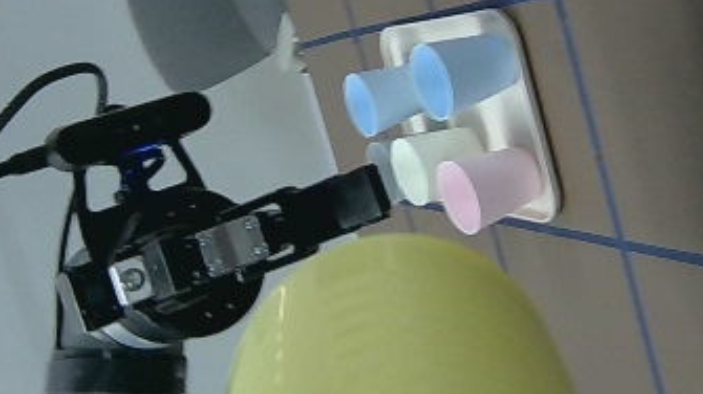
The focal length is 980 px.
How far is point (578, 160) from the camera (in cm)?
91.1
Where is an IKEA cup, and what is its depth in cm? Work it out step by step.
Pixel: (464, 70)
Endpoints: (415, 85), (520, 64)
Size in pixels = √((520 - 415)² + (85 - 64)²) = 107 px
Physical size ≈ 10.6 cm
Depth = focal length · physical size / size in pixels = 980 · 10.6 / 107 = 97.1 cm
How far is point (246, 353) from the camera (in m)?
0.173
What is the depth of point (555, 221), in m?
0.981
